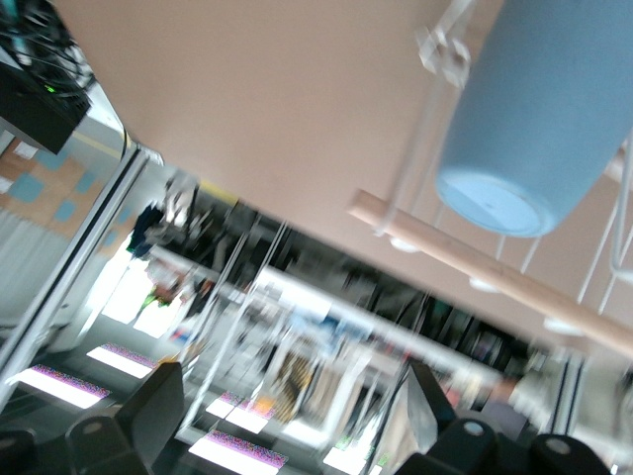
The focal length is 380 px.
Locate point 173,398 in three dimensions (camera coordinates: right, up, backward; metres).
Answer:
(-0.054, -0.058, -0.141)

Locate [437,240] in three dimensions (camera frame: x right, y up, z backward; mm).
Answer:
(59, 0, -192)

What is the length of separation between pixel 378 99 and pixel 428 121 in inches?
2.12

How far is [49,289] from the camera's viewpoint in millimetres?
754

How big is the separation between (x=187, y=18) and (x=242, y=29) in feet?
0.215

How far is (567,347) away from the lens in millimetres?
883

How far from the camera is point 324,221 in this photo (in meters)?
0.771

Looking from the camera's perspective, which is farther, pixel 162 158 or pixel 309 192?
pixel 162 158

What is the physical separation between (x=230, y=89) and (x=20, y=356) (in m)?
0.683

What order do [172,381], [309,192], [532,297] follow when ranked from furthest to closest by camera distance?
[309,192] → [532,297] → [172,381]

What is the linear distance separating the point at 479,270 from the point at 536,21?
0.366 ft

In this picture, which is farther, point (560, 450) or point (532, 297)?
point (532, 297)

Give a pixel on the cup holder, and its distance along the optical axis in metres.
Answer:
[464,262], 0.195 metres

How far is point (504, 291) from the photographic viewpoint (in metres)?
0.202

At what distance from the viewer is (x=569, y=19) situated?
0.140 m

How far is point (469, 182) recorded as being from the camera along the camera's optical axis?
154 mm

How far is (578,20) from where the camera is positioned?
5.47 inches

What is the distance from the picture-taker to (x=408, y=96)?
0.355 metres
